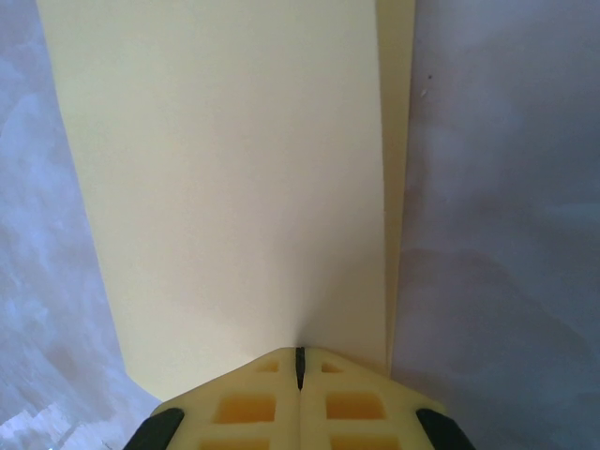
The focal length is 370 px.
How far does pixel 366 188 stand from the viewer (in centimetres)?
7.2

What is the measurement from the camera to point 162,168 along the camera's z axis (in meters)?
0.097

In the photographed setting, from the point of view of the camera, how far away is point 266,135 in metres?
0.078

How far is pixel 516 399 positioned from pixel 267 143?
71 mm

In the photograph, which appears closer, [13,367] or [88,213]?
[88,213]

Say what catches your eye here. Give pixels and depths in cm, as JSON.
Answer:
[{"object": "folded sheet", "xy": [234, 187], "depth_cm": 8.7}]

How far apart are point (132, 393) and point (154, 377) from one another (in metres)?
0.022

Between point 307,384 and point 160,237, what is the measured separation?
0.200 ft

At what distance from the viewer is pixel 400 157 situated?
2.65 inches

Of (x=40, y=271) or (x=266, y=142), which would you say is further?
(x=40, y=271)

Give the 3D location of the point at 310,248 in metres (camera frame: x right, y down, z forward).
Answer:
(0.002, 0.004, 0.082)

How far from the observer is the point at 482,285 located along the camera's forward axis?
0.067 m

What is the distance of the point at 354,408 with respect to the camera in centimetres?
7.2

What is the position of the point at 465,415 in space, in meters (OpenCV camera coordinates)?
(0.035, 0.039, 0.077)

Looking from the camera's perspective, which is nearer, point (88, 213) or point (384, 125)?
point (384, 125)

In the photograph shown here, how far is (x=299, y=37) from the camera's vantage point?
0.069m

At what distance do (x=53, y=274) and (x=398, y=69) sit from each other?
15.0cm

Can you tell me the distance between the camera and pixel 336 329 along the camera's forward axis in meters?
0.085
